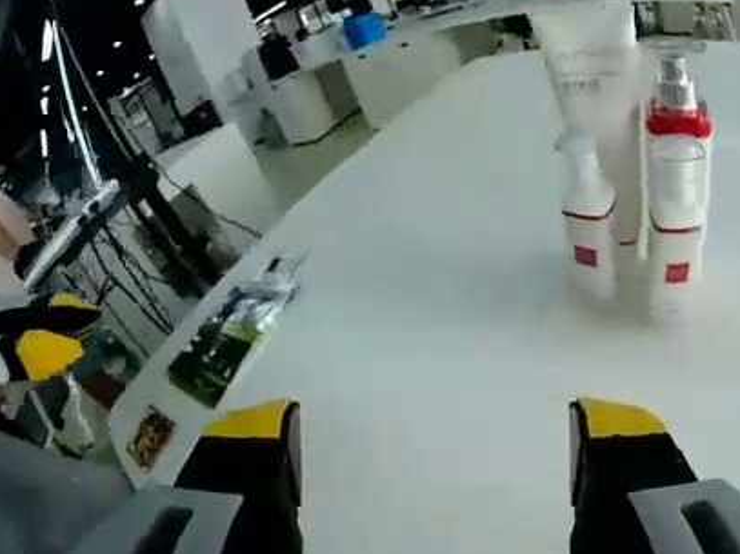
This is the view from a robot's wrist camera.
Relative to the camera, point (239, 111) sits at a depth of 410.3 cm.
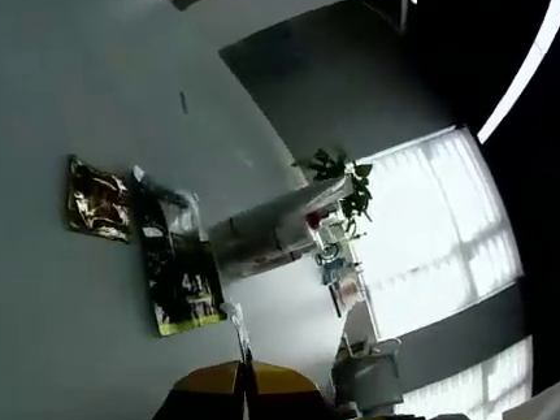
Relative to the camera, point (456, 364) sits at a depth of 206.8 cm.
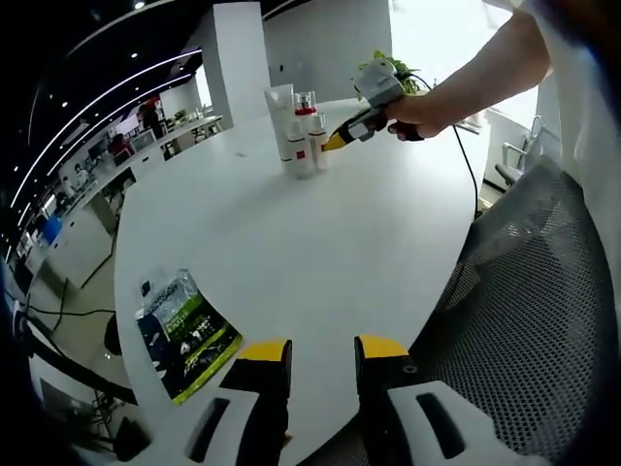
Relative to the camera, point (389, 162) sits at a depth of 41.7 cm.
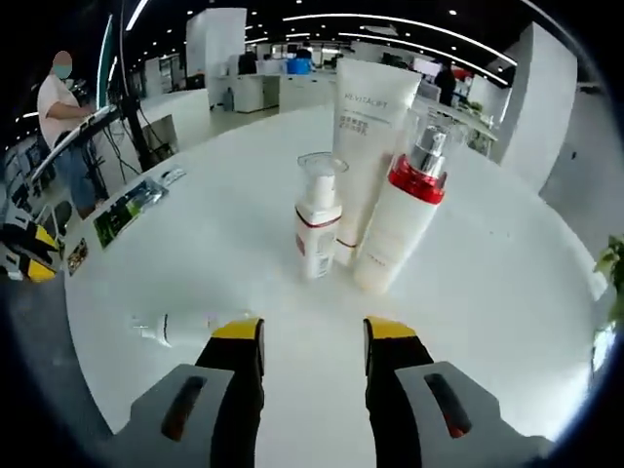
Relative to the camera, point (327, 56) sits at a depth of 397.6 cm.
